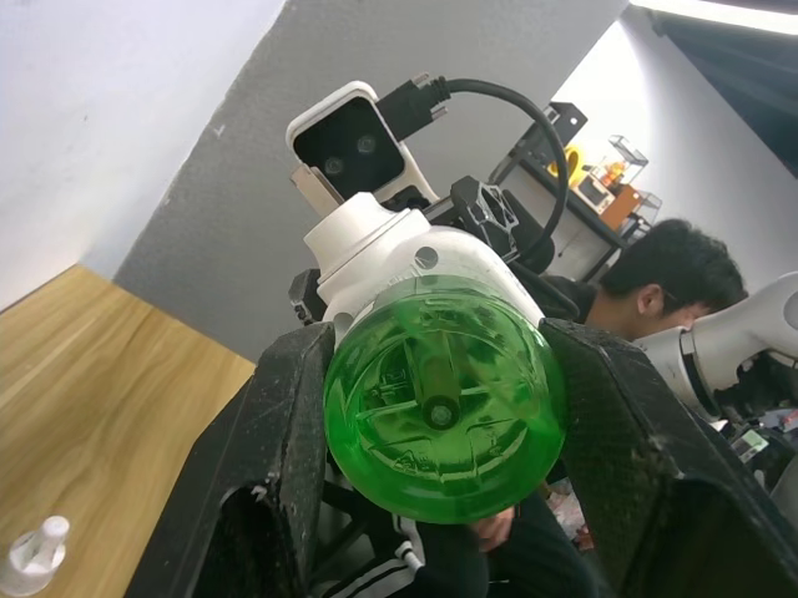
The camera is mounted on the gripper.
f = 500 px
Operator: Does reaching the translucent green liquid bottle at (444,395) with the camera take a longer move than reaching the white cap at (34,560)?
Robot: No.
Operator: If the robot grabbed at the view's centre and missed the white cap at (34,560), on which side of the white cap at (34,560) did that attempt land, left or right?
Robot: Right.
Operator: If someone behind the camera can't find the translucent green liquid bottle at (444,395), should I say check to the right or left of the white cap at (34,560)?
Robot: Right.
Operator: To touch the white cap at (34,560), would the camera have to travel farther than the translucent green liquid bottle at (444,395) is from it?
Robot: Yes.
